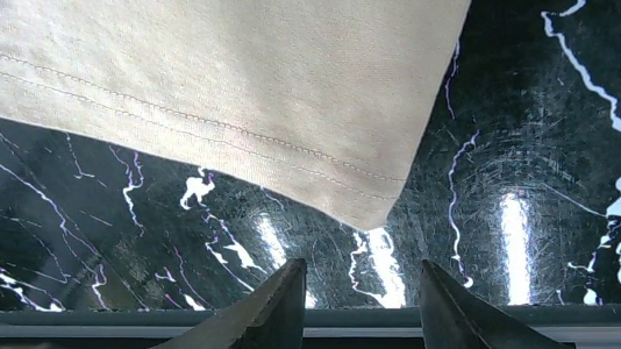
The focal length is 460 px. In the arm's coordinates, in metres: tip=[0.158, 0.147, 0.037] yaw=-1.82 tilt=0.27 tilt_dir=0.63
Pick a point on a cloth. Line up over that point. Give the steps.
Cloth: at (276, 58)
Where the gripper would land: (374, 222)
Error right in the image ≈ -0.031 m
Error up in the image ≈ 0.058 m
Image right, in the arm's axes = (cos(yaw), sin(yaw)) = (cos(-1.82), sin(-1.82)) = (-0.247, -0.969)
Image up, in the arm's axes = (-sin(yaw), cos(yaw)) = (0.969, -0.247)
Move = error right × image right + error up × image up = -0.031 × (-0.247, -0.969) + 0.058 × (0.969, -0.247) = (0.064, 0.016) m
Target = tip + move = (0.158, 0.147) + (0.064, 0.016) = (0.222, 0.163) m
Length of the move = √(0.064² + 0.016²) = 0.066 m
Lined up before the move (within 0.02 m)? 0.066 ≥ 0.02, so no
